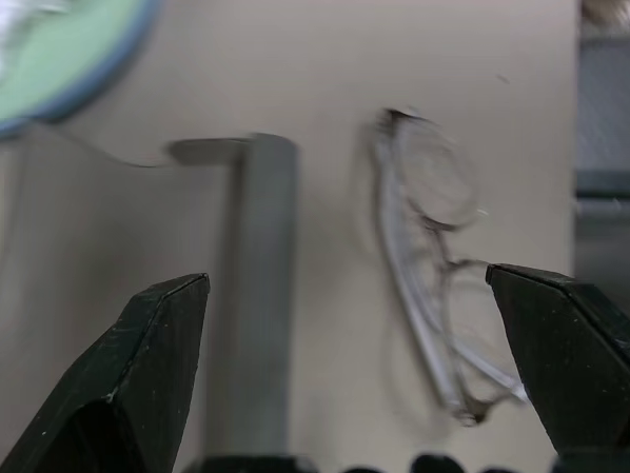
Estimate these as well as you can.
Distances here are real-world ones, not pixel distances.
Give me the direct distance from point (411, 195) to point (394, 324). Answer: ~0.057 m
Is point (61, 27) more in the foreground than point (277, 197)? Answer: no
distance camera the grey case near (267, 300) Answer: ~0.157 m
Checking: how far is point (553, 111) from my camera right now? Answer: ~0.191 m
I want to know how far point (477, 401) is from the camera. Answer: ~0.165 m
